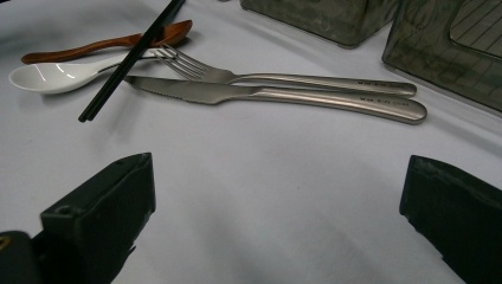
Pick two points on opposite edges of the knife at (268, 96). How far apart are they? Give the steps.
Real span ≈ 21.7 cm
Endpoints: (129, 83), (427, 112)
Apparent span = √((427 − 129)² + (112 − 83)²) = 299 px
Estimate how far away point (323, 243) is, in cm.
11.8
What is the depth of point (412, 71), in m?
0.178
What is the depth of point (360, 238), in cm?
11.7
